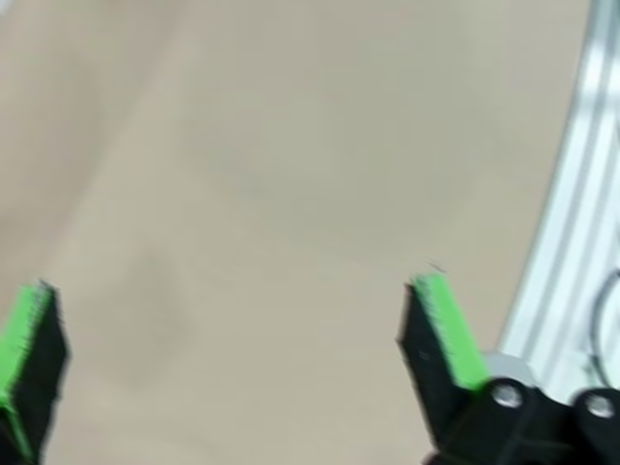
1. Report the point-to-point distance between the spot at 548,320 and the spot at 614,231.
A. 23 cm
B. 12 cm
B
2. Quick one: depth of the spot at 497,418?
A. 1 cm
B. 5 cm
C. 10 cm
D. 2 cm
C
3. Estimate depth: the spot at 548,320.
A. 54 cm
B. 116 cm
A
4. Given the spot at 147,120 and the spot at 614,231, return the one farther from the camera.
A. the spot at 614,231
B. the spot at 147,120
A
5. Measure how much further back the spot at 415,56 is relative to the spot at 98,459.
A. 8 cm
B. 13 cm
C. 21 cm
A
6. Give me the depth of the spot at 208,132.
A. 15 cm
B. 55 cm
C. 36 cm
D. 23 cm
C
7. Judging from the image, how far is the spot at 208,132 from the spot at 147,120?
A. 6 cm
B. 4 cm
B
